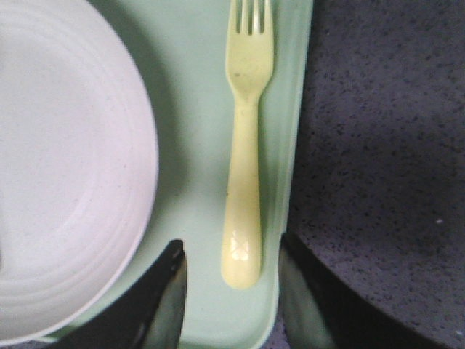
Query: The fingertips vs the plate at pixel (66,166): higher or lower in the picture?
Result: lower
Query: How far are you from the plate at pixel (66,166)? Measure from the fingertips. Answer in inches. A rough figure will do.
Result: 5
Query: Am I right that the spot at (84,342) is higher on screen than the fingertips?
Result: no
